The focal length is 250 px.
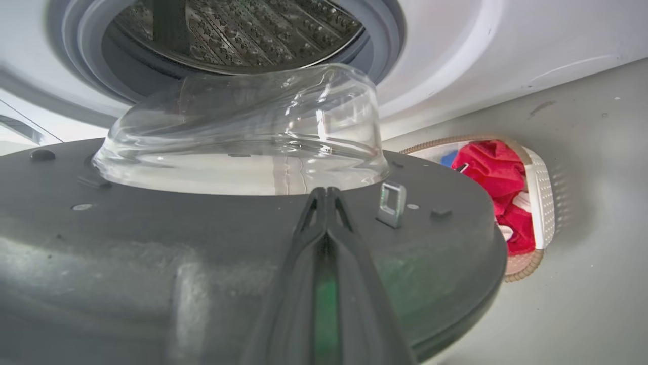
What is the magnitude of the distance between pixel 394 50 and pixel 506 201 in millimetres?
345

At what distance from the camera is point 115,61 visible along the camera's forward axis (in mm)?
246

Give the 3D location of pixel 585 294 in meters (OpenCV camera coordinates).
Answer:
(0.455, 0.197, 0.403)

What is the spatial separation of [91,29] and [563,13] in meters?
0.377

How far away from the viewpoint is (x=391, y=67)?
11.89 inches

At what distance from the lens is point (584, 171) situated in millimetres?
399

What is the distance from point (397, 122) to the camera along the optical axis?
19.82 inches

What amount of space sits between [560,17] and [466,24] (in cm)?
7.5

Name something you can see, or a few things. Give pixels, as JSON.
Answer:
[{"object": "steel drum", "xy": [243, 35]}, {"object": "small latch", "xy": [391, 204]}]

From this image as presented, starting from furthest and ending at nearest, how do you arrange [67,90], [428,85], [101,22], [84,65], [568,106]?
[568,106] → [428,85] → [67,90] → [84,65] → [101,22]

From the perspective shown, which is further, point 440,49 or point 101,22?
point 440,49

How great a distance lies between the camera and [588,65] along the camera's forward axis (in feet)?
1.034

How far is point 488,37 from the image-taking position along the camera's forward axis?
0.760 feet

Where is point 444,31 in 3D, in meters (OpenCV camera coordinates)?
(0.121, -0.145, 0.241)

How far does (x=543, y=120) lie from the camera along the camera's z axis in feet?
1.446

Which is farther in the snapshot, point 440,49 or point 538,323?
point 538,323

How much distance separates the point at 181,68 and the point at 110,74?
134 millimetres

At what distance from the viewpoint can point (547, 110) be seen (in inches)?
17.12
